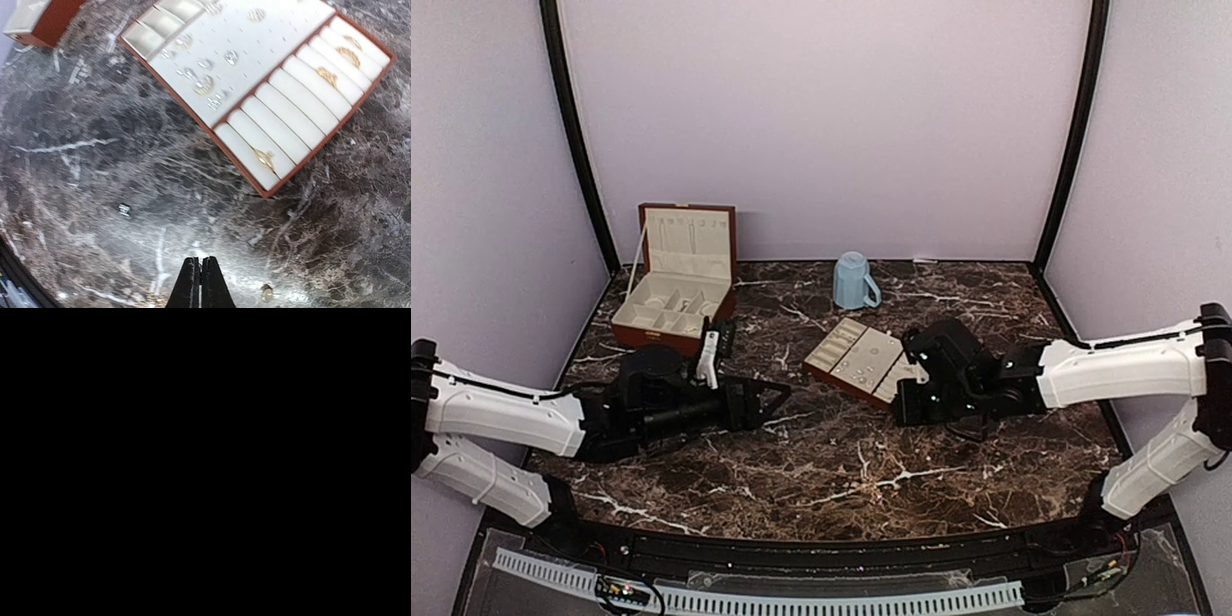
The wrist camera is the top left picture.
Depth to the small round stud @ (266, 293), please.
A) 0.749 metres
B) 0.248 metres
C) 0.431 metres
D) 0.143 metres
D) 0.143 metres
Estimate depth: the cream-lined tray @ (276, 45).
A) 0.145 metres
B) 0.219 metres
A) 0.145 metres
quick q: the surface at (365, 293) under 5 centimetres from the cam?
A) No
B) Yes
A) No
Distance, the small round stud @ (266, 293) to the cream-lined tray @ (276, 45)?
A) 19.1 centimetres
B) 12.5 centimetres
A) 19.1 centimetres
